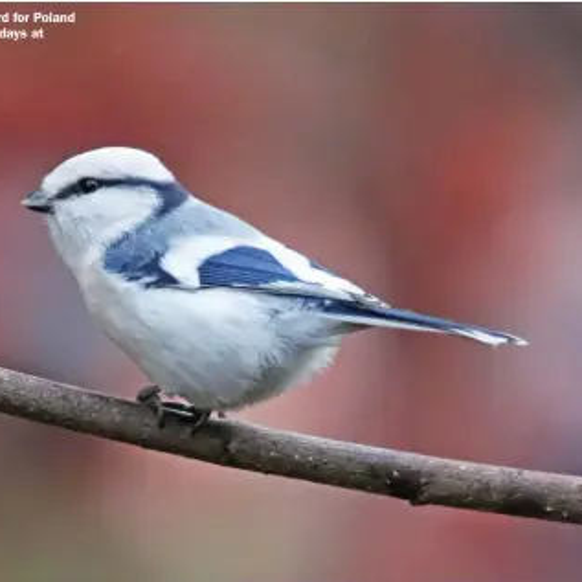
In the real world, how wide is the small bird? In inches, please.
1.9
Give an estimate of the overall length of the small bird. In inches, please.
4.8
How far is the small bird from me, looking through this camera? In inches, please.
16.6
